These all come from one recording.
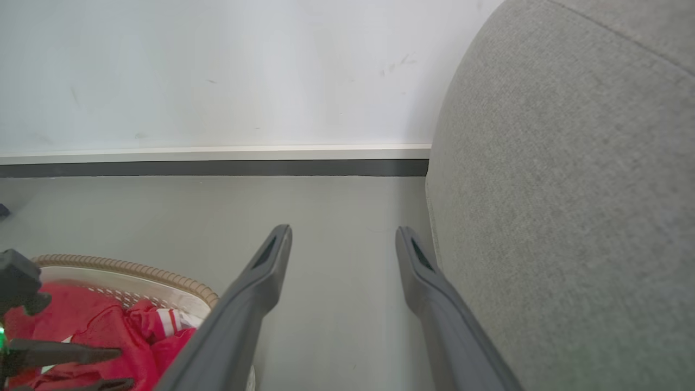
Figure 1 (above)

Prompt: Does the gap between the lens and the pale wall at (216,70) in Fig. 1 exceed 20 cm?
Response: yes

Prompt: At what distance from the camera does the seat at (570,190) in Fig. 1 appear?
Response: 10.3 cm

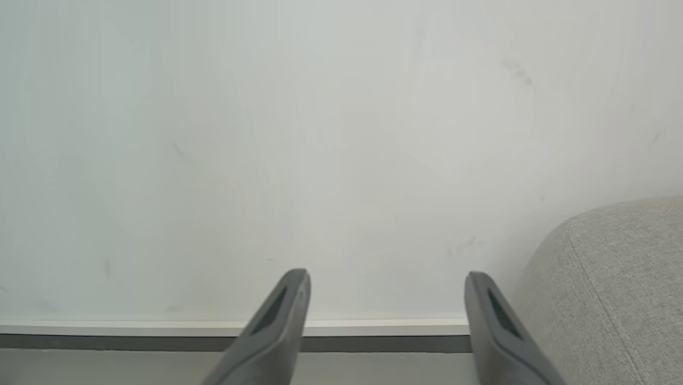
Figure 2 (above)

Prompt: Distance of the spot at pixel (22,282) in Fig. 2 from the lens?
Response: 73.9 cm

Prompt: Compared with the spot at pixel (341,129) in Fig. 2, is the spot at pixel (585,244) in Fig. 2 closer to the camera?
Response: yes

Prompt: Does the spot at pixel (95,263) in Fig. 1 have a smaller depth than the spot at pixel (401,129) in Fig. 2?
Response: yes

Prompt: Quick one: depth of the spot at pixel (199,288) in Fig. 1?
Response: 23.0 cm

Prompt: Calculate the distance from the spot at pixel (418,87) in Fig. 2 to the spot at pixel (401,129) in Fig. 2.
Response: 5.1 cm

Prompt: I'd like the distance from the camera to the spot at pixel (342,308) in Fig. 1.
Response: 36.6 cm

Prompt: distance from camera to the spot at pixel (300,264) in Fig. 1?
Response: 41.4 cm

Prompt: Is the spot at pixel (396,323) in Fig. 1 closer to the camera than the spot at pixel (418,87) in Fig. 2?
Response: yes

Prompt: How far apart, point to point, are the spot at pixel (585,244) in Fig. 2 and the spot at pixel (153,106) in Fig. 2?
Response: 51.7 cm

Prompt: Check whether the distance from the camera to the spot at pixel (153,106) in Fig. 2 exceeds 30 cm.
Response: yes

